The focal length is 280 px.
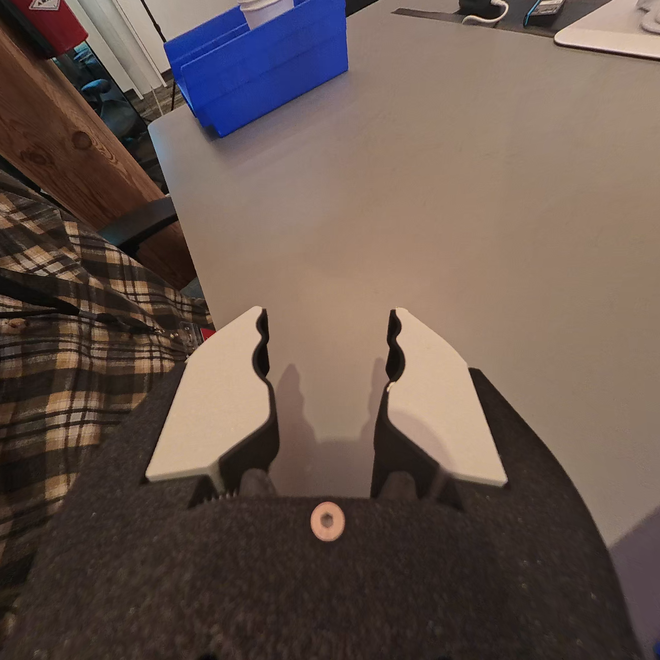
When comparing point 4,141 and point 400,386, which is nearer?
point 400,386

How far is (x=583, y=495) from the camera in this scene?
0.149 meters

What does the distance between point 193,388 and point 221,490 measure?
3.0 centimetres

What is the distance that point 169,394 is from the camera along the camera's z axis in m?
0.079

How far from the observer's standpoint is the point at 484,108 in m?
0.344

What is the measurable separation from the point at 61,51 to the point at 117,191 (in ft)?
0.824

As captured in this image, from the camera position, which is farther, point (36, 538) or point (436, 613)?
point (36, 538)

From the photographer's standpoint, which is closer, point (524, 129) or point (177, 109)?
point (524, 129)

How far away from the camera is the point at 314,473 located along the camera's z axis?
0.188 m

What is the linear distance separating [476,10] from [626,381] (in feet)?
2.194

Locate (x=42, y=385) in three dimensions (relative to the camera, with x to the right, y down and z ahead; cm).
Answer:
(-22.5, 4.3, 21.6)

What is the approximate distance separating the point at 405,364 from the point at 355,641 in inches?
2.59

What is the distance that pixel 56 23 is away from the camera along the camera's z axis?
0.521 metres

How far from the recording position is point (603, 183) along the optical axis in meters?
0.245

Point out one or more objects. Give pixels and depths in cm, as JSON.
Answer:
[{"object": "grey table", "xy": [464, 185], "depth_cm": 28.7}, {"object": "bin", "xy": [264, 67], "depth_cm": 44.2}]

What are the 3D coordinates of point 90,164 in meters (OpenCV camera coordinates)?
(-0.555, -0.384, 0.642)

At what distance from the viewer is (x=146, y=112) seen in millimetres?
3173

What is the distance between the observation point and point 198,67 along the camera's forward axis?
40.6 centimetres
